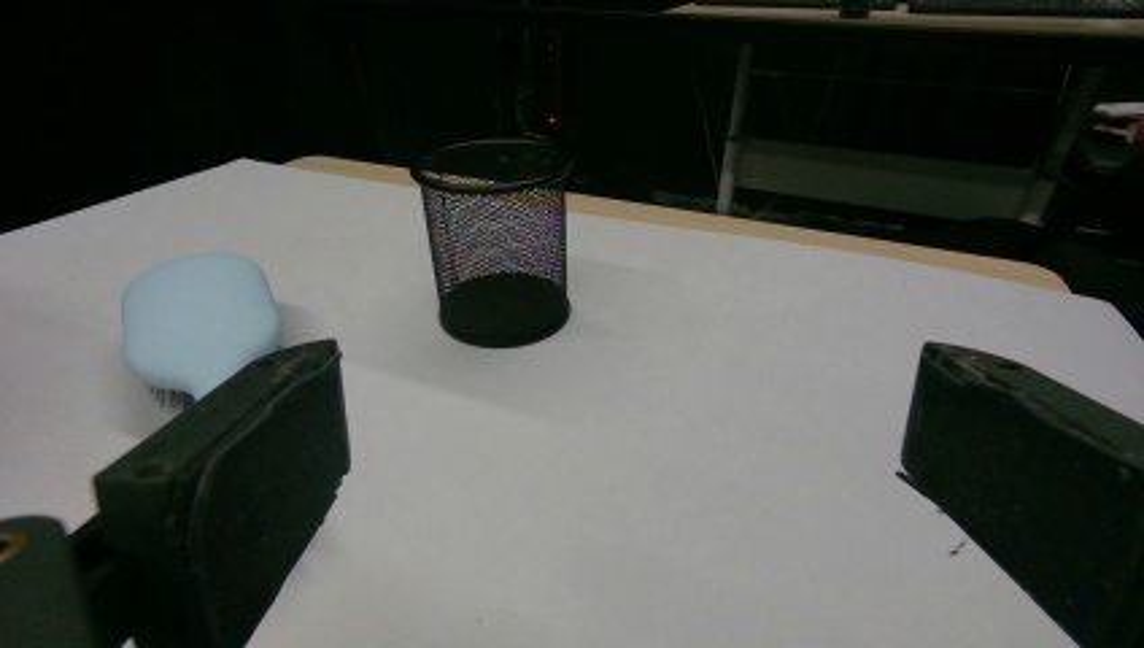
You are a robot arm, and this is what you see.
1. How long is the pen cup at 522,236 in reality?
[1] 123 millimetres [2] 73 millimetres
[1]
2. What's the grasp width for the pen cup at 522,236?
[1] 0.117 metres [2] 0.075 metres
[2]
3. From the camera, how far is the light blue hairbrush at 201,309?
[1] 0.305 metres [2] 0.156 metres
[1]
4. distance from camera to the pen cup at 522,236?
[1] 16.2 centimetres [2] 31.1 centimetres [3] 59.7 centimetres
[2]
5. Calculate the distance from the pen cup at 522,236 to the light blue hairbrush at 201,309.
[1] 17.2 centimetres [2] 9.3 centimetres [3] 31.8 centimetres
[1]
